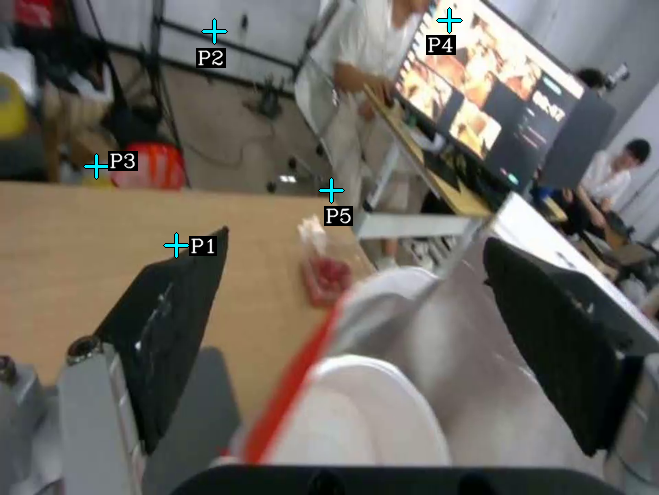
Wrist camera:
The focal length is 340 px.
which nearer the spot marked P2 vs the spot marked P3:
the spot marked P3
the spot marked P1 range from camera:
2 ft
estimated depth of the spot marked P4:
4 ft
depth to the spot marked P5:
6 ft
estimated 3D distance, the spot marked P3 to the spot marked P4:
5 ft
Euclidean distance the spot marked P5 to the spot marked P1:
5 ft
